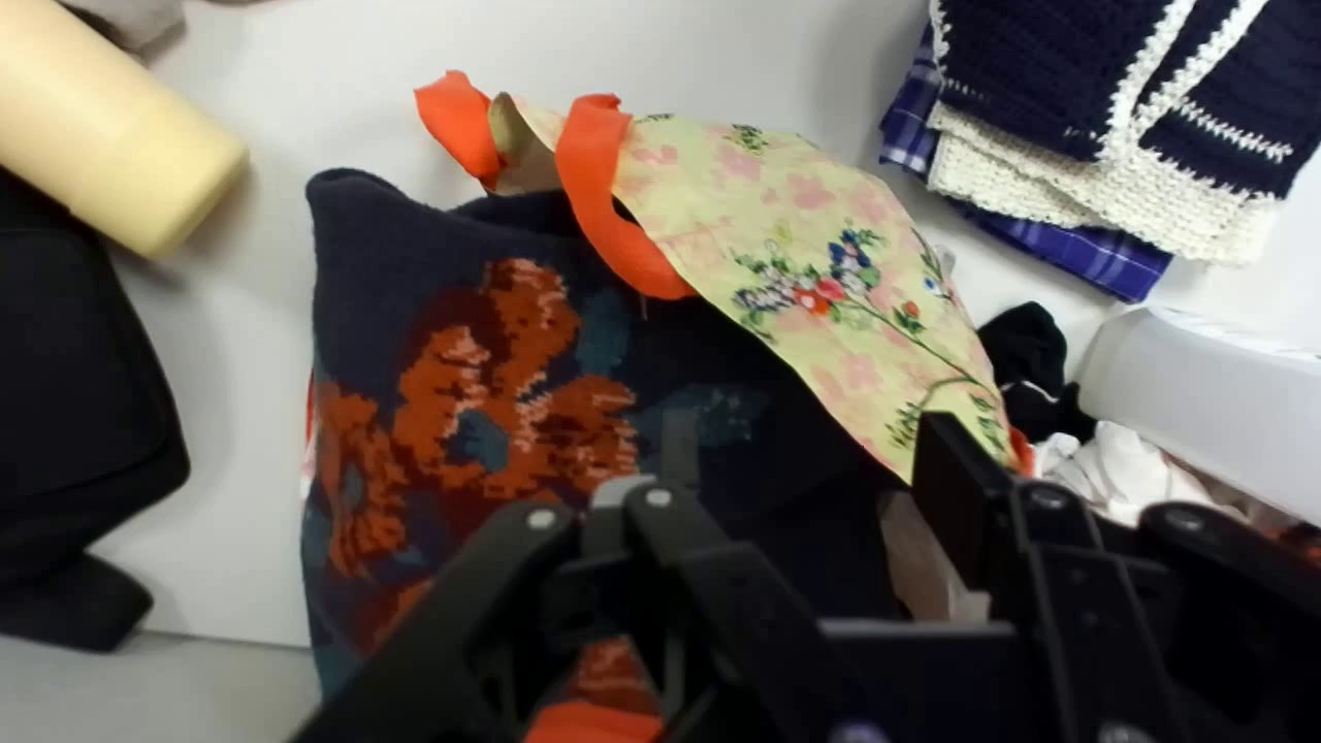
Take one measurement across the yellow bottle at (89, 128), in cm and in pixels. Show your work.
Actual size ≈ 8.8 cm
Endpoints: (43, 191), (138, 64)
Size in the image = √((138 − 43)² + (191 − 64)²) = 159 px
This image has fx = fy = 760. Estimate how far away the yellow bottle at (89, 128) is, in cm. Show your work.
Distance from the camera = focal length × actual size ÷ size in the image = 760 × 8.8 ÷ 159 = 42.1 cm
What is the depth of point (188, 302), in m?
0.528
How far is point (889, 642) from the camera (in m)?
0.094
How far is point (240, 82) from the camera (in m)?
0.497
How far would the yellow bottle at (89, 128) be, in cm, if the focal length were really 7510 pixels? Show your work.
Distance from the camera = focal length × actual size ÷ size in the image = 7510 × 8.8 ÷ 159 = 415.6 cm
